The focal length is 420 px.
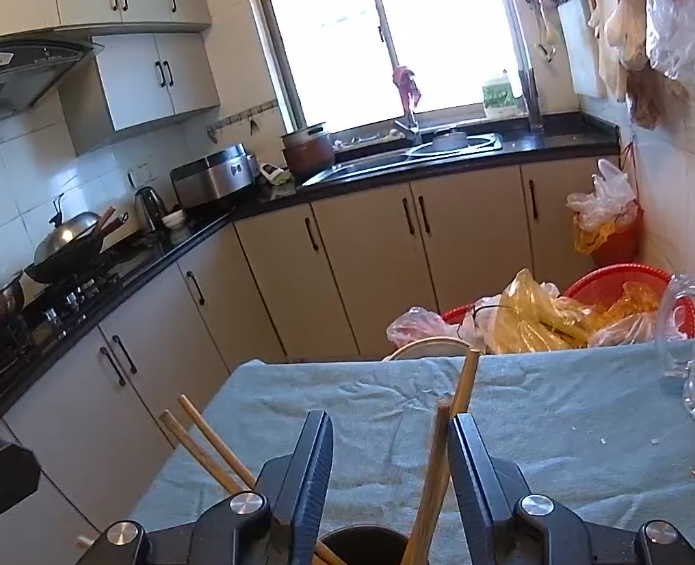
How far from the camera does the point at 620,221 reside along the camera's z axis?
3.150ft

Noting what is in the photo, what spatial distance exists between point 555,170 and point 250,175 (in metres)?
1.192

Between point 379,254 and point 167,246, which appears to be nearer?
point 167,246

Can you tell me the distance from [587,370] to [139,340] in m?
1.160

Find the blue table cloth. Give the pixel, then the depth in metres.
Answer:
(566, 423), 0.354 metres

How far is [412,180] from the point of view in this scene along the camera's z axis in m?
1.346

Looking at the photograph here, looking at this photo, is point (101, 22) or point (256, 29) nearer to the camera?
point (101, 22)

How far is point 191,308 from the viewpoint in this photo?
1372 millimetres

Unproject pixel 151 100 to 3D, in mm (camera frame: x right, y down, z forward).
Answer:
(-850, -785, 1542)

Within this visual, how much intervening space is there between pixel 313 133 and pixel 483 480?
1.814 metres

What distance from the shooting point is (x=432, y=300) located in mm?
1538

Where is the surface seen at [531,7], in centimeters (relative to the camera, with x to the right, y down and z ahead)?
(72.5, -117.4, 135.7)

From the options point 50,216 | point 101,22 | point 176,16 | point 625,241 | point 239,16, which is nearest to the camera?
point 625,241

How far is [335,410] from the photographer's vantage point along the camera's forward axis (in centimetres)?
47.8

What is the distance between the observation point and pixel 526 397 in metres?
0.405

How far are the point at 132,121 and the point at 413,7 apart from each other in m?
1.302

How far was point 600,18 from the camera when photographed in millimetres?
768

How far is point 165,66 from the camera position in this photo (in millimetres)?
1598
